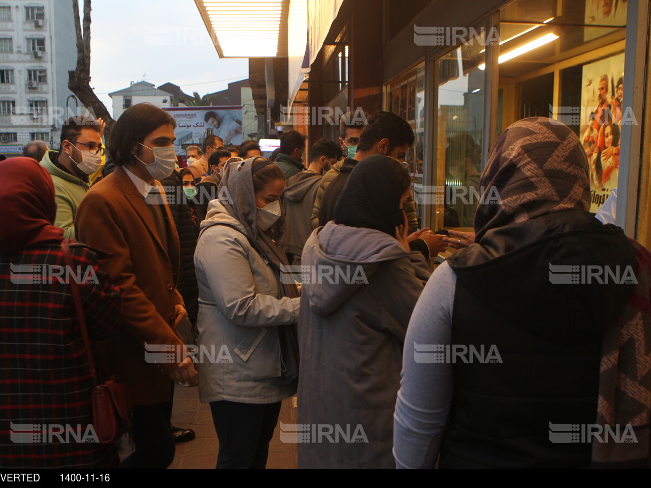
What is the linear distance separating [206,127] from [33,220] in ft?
150

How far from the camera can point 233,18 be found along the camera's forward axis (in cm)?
919

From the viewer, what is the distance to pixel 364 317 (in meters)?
2.19

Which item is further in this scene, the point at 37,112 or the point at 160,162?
the point at 37,112

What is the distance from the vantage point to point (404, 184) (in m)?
2.40

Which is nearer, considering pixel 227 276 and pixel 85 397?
pixel 85 397

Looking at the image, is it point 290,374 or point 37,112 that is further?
point 37,112

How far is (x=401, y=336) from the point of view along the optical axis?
85.1 inches

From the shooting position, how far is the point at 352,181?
2.22 metres

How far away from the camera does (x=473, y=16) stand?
4918 millimetres

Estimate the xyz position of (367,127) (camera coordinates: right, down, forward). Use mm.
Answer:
(287, -793, 3787)

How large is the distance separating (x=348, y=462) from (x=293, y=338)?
794 mm

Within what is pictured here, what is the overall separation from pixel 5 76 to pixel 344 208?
250 ft

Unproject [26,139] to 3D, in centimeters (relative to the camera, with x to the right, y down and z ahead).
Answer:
(-3574, -1250, 6576)

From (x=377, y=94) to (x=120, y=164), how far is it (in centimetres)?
672

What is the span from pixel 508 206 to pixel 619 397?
559 mm

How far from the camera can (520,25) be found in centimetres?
503

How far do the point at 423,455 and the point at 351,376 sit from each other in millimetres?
616

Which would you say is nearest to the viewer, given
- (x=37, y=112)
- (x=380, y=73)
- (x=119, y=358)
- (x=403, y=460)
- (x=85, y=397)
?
(x=403, y=460)

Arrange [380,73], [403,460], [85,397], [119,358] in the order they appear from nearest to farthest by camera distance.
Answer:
[403,460] → [85,397] → [119,358] → [380,73]

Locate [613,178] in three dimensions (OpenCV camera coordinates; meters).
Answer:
(2.15, -0.49, 4.17)

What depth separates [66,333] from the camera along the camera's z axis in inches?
84.7

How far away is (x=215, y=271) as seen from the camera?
8.93ft
